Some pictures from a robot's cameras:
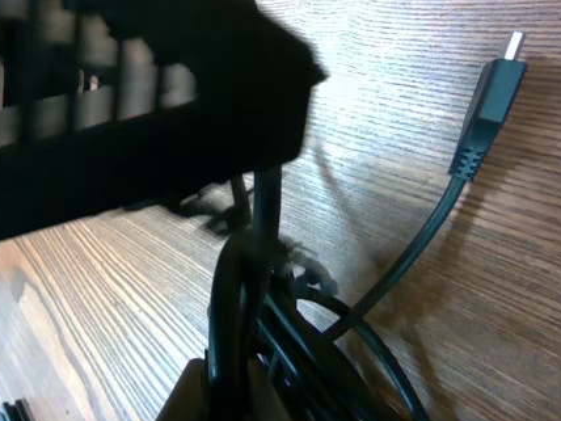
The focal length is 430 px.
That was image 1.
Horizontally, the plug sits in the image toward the right.
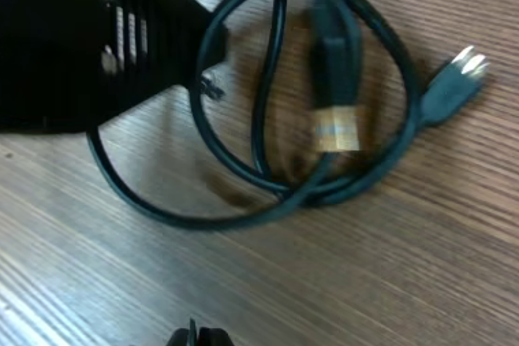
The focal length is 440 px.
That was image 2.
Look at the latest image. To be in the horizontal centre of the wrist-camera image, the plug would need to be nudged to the left.
